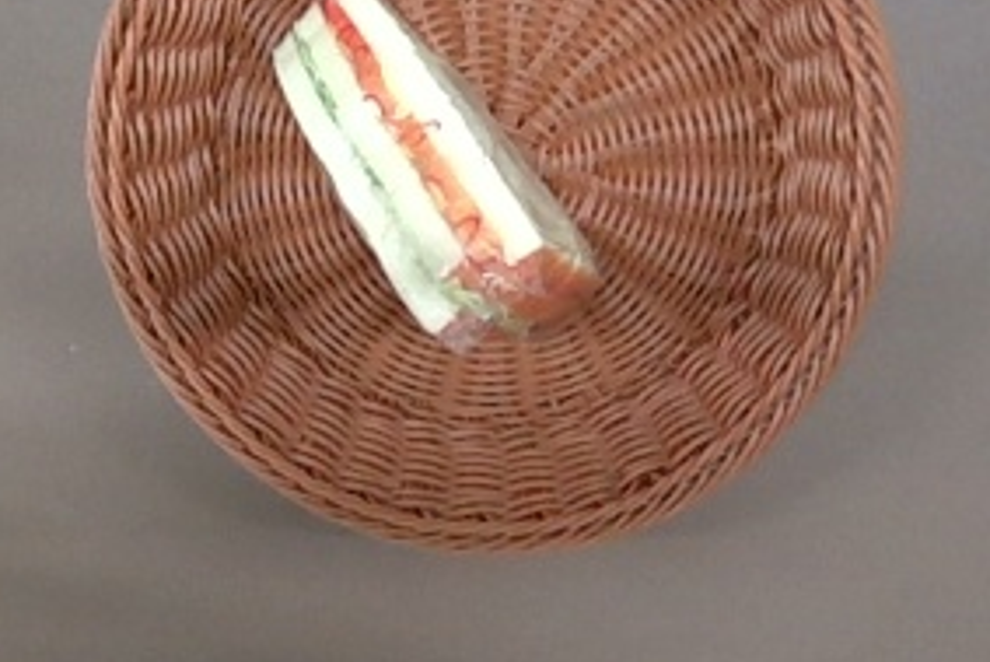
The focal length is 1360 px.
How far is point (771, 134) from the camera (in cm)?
52.4
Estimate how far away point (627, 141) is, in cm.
52.5
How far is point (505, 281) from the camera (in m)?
0.427
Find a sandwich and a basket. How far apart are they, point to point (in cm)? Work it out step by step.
Sandwich: at (428, 166), depth ≈ 44.4 cm
Basket: at (739, 366), depth ≈ 53.1 cm
Difference across the image ≈ 13.2 cm
Depth difference = 53.1 − 44.4 = 8.7 cm
Straight-line distance = √(difference across the image² + depth difference²) = √(13.2² + 8.7²) = 15.8 cm
